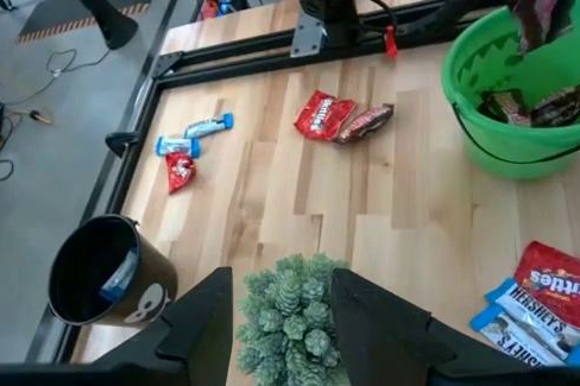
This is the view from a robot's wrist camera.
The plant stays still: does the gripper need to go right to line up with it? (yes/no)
Yes
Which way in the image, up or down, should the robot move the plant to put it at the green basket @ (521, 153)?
up
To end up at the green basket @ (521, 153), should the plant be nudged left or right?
right
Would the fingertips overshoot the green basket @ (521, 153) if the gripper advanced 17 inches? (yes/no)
Yes
